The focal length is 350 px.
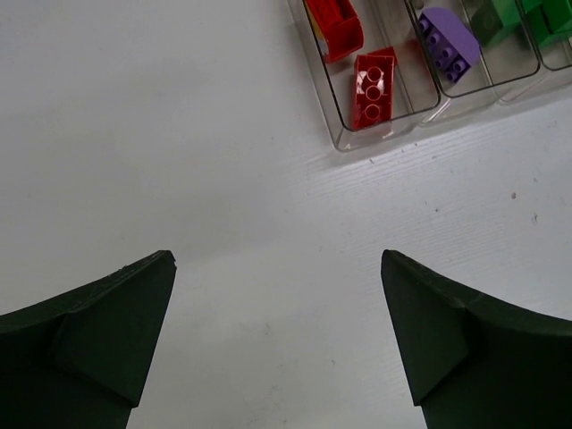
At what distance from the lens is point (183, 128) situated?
327mm

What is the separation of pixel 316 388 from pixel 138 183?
24.5 centimetres

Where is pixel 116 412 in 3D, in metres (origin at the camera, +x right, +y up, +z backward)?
(-0.051, -0.057, -0.102)

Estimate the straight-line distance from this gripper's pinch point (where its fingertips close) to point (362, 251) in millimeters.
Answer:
179

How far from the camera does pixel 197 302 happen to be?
31.3cm

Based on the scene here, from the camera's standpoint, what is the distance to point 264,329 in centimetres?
31.0

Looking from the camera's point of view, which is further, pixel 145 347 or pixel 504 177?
pixel 504 177

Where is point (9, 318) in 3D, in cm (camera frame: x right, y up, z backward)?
(-6.5, -2.3, -8.0)

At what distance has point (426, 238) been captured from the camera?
0.312 metres

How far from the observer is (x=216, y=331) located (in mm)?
311

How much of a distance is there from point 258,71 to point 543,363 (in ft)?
1.071

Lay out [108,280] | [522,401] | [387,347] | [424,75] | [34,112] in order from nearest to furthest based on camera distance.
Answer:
1. [522,401]
2. [108,280]
3. [424,75]
4. [387,347]
5. [34,112]

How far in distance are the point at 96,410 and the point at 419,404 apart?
0.308 feet

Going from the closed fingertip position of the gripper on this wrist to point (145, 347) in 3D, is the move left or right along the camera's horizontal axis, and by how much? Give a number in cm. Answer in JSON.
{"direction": "left", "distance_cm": 4.5}

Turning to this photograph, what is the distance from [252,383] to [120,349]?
0.228m

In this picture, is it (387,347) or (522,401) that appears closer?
(522,401)

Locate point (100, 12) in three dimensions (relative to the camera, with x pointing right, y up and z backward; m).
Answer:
(-0.184, 0.202, -0.339)

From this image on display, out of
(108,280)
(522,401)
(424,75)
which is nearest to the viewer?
(522,401)

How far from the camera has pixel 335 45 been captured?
11.52 inches

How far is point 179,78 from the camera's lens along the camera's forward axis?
331 mm

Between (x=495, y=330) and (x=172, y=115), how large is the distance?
12.73 inches

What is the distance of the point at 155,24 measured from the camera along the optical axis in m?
0.336

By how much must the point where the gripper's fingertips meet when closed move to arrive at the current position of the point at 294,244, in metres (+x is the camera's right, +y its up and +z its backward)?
(0.011, -0.006, -0.166)

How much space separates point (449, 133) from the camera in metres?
0.319

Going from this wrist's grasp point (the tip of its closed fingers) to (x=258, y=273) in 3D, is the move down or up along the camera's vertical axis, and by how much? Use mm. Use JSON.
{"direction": "down", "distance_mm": 32}

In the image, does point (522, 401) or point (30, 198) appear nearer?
point (522, 401)
